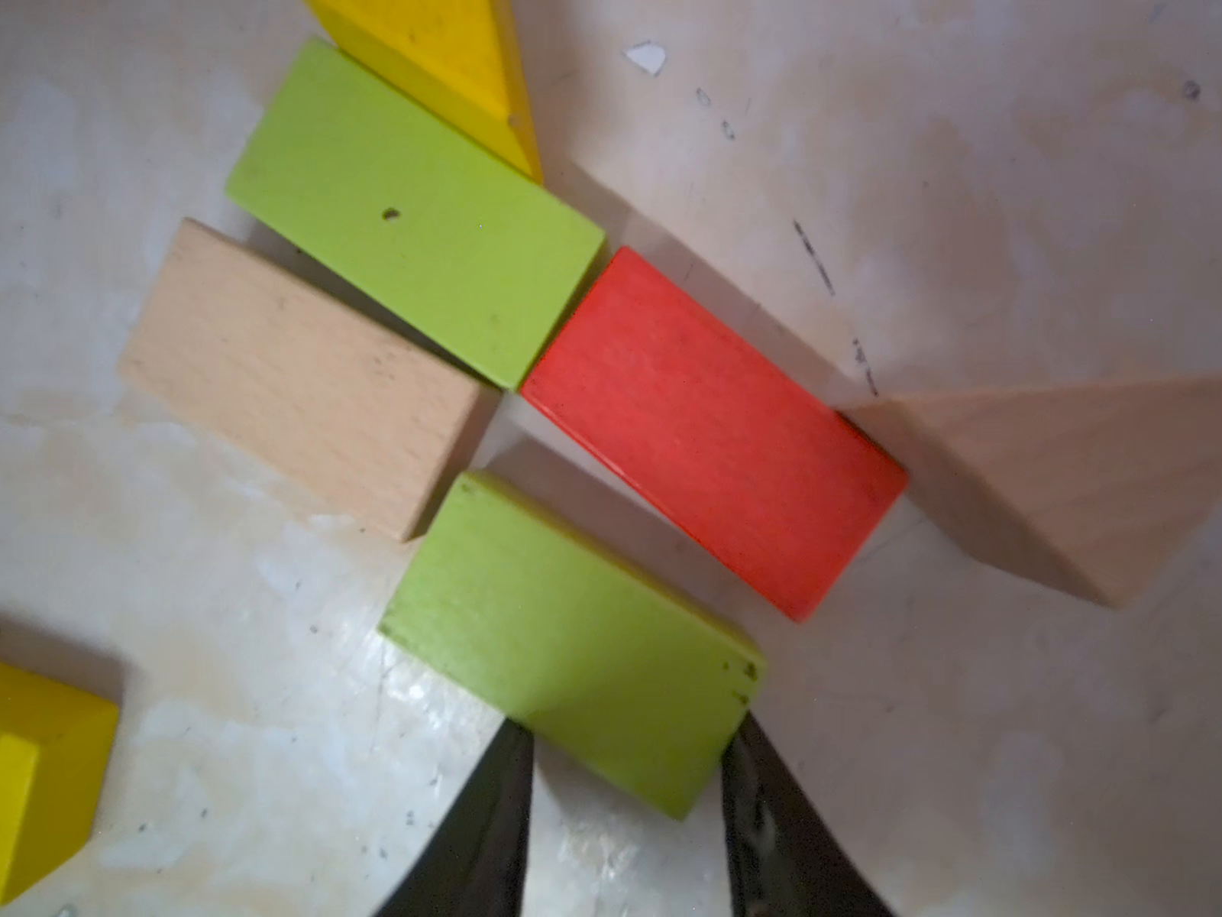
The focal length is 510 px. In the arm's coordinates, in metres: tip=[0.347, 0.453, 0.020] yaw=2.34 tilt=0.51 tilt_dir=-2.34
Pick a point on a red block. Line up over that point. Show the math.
Red block: at (711, 429)
Going straight down, the gripper lands at: (615, 745)
Gap right in the picture ≈ 0.015 m
Gap up in the picture ≈ 0.053 m
Picture right, in the arm's axes = (cos(yaw), sin(yaw)) = (cos(2.34), sin(2.34)) = (-0.696, 0.718)
Picture up, in the arm's axes = (-sin(yaw), cos(yaw)) = (-0.718, -0.696)
Move = gap right · picture right + gap up · picture up = 0.015 · (-0.696, 0.718) + 0.053 · (-0.718, -0.696) = (-0.048, -0.026) m
New position = tip + move = (0.347, 0.453) + (-0.048, -0.026) = (0.299, 0.427) m
Distance to move = √((-0.048)² + (-0.026)²) = 0.055 m
Lined up to begin with (within 0.02 m)? 0.055 ≥ 0.02, so no
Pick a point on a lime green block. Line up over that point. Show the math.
Lime green block: at (573, 643)
Going straight down, the gripper lands at: (615, 745)
Gap right in the picture ≈ -0.007 m
Gap up in the picture ≈ 0.020 m
Picture right, in the arm's axes = (cos(yaw), sin(yaw)) = (cos(2.34), sin(2.34)) = (-0.696, 0.718)
Picture up, in the arm's axes = (-sin(yaw), cos(yaw)) = (-0.718, -0.696)
Move = gap right · picture right + gap up · picture up = -0.007 · (-0.696, 0.718) + 0.020 · (-0.718, -0.696) = (-0.009, -0.019) m
New position = tip + move = (0.347, 0.453) + (-0.009, -0.019) = (0.338, 0.434) m
Distance to move = √((-0.009)² + (-0.019)²) = 0.021 m
Lined up to begin with (within 0.02 m)? 0.021 ≥ 0.02, so no
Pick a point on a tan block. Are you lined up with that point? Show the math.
Tan block: at (306, 372)
Going straight down, the gripper lands at: (615, 745)
Gap right in the picture ≈ -0.054 m
Gap up in the picture ≈ 0.062 m
Picture right, in the arm's axes = (cos(yaw), sin(yaw)) = (cos(2.34), sin(2.34)) = (-0.696, 0.718)
Picture up, in the arm's axes = (-sin(yaw), cos(yaw)) = (-0.718, -0.696)
Move = gap right · picture right + gap up · picture up = -0.054 · (-0.696, 0.718) + 0.062 · (-0.718, -0.696) = (-0.007, -0.082) m
New position = tip + move = (0.347, 0.453) + (-0.007, -0.082) = (0.340, 0.371) m
Distance to move = √((-0.007)² + (-0.082)²) = 0.082 m
Lined up (within 0.02 m)? 0.082 ≥ 0.02, so no
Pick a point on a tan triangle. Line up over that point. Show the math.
Tan triangle: at (1100, 483)
Going straight down, the gripper lands at: (615, 745)
Gap right in the picture ≈ 0.066 m
Gap up in the picture ≈ 0.046 m
Picture right, in the arm's axes = (cos(yaw), sin(yaw)) = (cos(2.34), sin(2.34)) = (-0.696, 0.718)
Picture up, in the arm's axes = (-sin(yaw), cos(yaw)) = (-0.718, -0.696)
Move = gap right · picture right + gap up · picture up = 0.066 · (-0.696, 0.718) + 0.046 · (-0.718, -0.696) = (-0.079, 0.015) m
New position = tip + move = (0.347, 0.453) + (-0.079, 0.015) = (0.268, 0.468) m
Distance to move = √((-0.079)² + 0.015²) = 0.080 m
Lined up to begin with (within 0.02 m)? 0.080 ≥ 0.02, so no
